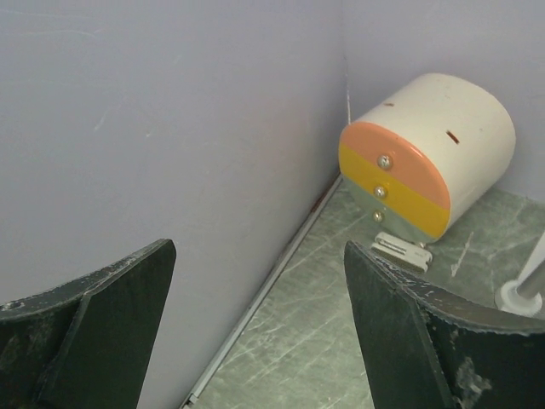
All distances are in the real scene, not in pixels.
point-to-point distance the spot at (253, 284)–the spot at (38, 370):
59.1 cm
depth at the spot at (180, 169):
39.2 cm
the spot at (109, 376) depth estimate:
10.1 cm
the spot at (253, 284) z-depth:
65.1 cm
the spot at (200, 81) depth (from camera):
37.2 cm
